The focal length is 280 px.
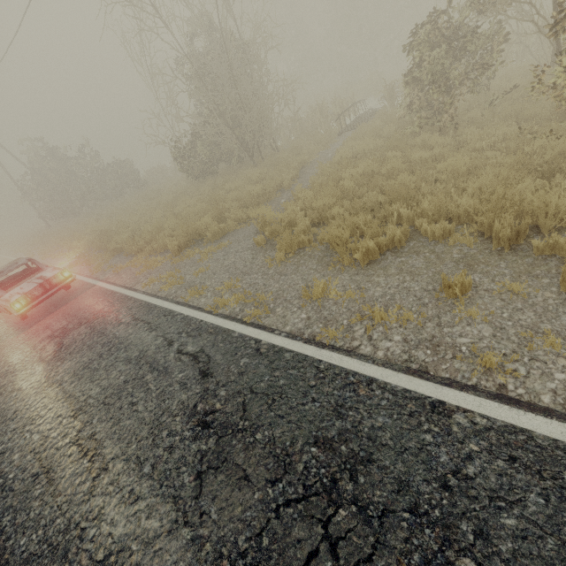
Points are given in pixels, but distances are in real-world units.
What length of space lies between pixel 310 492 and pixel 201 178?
1881cm

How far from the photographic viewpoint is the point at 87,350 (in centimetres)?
571

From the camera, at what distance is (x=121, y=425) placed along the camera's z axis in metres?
3.73

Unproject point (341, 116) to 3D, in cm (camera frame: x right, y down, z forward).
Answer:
(377, -1068, 1812)

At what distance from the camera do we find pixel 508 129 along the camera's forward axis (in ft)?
24.6

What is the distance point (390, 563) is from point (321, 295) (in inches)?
132

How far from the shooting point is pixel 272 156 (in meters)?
15.1

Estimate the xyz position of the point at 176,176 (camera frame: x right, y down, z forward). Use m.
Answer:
(-9.84, -9.84, 26.14)

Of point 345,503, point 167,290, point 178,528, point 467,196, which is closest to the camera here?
point 345,503

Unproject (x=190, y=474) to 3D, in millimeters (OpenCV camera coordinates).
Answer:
(-940, 1946, 2877)

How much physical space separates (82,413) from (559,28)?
10.2 metres

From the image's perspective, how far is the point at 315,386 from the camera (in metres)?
3.26

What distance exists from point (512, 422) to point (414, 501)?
1.07 meters

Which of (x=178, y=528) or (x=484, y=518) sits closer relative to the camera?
(x=484, y=518)

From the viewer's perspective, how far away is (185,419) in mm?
3473

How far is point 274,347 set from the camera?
404 centimetres

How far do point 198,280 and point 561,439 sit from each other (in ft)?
21.7

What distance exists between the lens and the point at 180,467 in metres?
2.97

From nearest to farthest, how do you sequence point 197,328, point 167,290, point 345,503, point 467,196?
point 345,503, point 197,328, point 467,196, point 167,290

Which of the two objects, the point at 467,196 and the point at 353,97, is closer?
the point at 467,196

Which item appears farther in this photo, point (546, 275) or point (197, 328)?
point (197, 328)

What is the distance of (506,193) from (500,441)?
411cm

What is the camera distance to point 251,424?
3125mm
